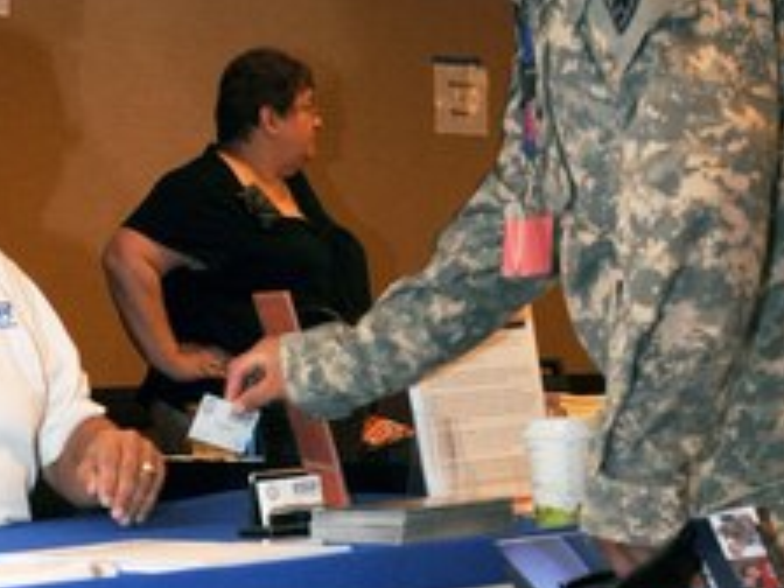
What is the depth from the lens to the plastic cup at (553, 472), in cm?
221.5
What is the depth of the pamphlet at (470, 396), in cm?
261.3
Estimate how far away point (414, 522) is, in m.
2.242
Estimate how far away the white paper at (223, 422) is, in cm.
247.5
